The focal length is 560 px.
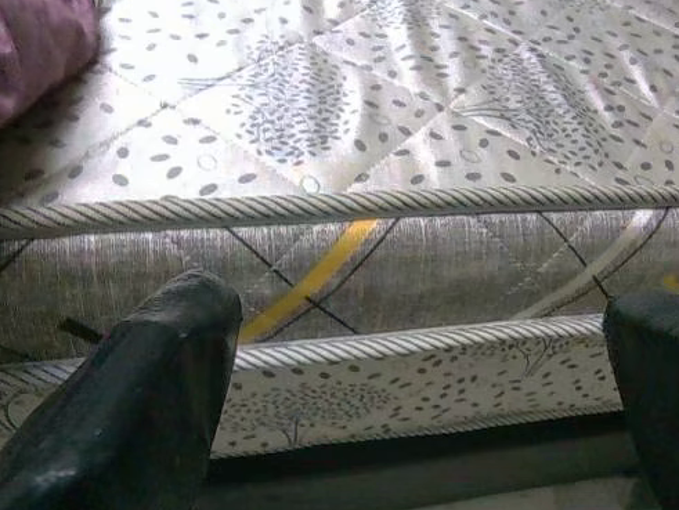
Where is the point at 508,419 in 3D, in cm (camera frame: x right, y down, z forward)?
(12.5, 12.2, 40.6)

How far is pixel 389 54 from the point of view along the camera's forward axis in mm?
345

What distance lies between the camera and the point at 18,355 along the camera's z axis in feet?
0.84

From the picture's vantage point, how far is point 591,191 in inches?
11.16

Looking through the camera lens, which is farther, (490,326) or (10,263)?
(490,326)

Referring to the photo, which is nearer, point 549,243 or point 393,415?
point 549,243

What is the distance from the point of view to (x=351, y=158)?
28.3 centimetres

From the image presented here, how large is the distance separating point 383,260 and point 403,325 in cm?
4.2

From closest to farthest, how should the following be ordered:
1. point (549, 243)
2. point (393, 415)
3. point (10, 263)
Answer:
point (10, 263) < point (549, 243) < point (393, 415)

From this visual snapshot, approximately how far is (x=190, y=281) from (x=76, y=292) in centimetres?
17.3

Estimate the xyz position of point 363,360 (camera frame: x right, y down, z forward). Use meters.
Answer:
(0.013, 0.056, 0.297)

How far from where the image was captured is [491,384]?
34.8 cm

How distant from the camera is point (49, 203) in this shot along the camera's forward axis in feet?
0.80

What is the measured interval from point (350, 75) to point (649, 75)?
0.664 feet

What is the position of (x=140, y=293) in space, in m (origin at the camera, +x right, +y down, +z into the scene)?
(-0.086, 0.017, 0.251)

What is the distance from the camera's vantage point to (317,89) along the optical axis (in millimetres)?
314

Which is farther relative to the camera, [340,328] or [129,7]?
[129,7]

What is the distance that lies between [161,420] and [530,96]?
0.32m

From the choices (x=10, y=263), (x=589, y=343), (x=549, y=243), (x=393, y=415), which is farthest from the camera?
(x=393, y=415)

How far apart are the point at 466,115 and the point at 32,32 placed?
0.21 meters

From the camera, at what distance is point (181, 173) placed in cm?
26.4

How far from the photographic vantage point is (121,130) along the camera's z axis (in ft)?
0.91

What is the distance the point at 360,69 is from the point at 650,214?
17.9 cm
